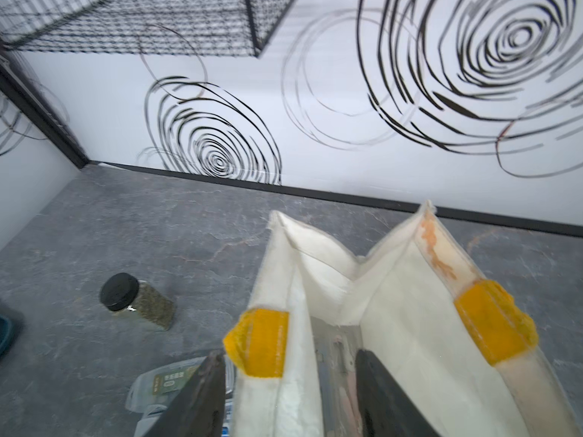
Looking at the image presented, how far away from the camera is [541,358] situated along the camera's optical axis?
0.449 ft

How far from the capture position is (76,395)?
345 millimetres

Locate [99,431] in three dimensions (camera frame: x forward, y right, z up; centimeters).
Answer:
(31.8, -24.3, -25.2)

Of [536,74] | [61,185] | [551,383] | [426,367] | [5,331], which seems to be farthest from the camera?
[61,185]

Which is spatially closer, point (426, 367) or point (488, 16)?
point (426, 367)

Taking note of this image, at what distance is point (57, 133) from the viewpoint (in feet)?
2.066

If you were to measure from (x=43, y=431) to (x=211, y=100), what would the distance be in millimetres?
510

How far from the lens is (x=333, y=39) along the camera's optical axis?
1.077 feet

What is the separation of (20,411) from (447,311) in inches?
21.39

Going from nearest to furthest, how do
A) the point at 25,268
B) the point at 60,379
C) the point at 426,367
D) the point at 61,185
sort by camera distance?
the point at 426,367
the point at 60,379
the point at 25,268
the point at 61,185

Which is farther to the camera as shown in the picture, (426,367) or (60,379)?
(60,379)

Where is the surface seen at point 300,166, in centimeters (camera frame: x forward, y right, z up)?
(50.3, 1.7, 9.7)

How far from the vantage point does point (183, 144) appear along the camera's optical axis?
564 mm

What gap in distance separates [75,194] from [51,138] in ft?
0.528

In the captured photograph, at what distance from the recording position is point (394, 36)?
30.6cm

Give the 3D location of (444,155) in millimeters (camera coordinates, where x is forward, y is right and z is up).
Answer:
(395, 238, 92)

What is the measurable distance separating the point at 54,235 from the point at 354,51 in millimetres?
654

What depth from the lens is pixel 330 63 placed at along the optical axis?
35.1 centimetres

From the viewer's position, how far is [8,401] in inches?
13.83

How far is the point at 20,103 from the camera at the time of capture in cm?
56.2

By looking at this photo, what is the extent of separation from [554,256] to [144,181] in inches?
30.28

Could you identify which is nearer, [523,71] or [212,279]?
[523,71]

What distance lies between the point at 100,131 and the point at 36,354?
465 millimetres
